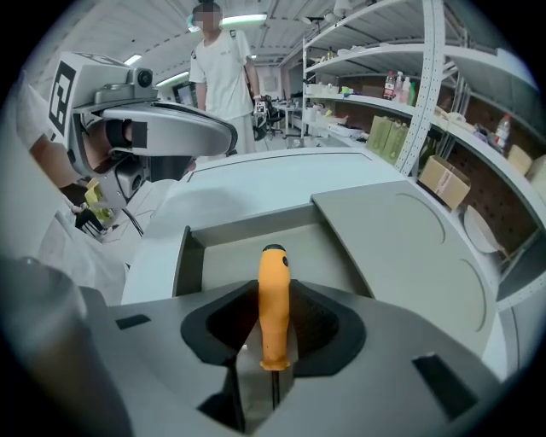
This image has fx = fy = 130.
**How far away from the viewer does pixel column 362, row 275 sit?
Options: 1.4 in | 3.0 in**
3.0 in

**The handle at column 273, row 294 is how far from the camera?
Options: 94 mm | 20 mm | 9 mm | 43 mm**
94 mm

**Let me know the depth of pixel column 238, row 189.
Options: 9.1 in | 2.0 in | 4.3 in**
9.1 in

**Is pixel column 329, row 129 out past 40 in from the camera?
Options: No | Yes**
Yes

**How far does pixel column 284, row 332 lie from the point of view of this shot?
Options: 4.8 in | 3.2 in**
3.2 in

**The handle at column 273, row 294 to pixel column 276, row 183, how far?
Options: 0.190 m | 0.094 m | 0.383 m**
0.190 m

